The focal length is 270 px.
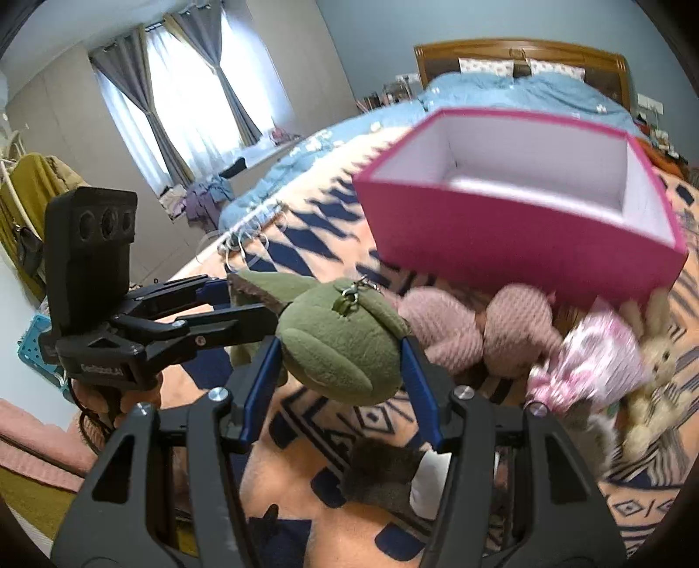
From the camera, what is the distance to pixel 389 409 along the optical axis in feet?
0.600

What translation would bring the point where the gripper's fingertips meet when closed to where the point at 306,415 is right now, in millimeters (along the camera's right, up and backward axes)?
(-27, -81, -69)

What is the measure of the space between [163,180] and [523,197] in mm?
2512

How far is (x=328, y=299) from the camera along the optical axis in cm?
12.5

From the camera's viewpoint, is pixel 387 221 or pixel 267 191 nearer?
pixel 387 221

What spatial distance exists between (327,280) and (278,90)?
2.522 meters

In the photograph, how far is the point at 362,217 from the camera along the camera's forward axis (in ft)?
1.219

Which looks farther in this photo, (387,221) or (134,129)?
(134,129)

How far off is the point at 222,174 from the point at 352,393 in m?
2.404

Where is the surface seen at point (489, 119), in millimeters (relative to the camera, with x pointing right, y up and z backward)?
(212, 217, -289)

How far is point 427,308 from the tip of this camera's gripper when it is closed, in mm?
76

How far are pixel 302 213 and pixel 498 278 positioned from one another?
0.335 m

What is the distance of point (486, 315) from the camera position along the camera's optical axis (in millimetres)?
165

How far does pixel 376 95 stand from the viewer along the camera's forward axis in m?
2.098

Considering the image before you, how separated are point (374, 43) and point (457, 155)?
8.272 feet

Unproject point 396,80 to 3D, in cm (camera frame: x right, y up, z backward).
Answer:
(55.7, 185.1, -205.1)

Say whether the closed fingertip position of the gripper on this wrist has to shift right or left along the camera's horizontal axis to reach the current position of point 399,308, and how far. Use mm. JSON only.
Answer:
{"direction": "right", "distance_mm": 43}

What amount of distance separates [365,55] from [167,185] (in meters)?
2.270

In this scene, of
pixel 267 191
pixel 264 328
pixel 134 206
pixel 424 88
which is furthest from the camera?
pixel 424 88

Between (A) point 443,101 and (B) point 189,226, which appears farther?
(B) point 189,226

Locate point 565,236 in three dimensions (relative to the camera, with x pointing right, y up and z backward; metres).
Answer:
(0.148, 0.024, -0.128)

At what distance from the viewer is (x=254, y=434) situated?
0.068 m

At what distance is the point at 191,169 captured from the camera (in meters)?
2.061

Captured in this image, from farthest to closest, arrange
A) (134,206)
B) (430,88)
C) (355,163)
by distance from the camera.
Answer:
(430,88)
(355,163)
(134,206)

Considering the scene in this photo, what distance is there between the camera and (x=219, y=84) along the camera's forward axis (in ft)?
6.054

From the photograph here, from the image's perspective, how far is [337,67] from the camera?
2.273 meters

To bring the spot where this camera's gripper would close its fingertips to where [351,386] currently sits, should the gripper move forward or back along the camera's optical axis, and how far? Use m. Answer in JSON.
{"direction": "back", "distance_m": 0.023}
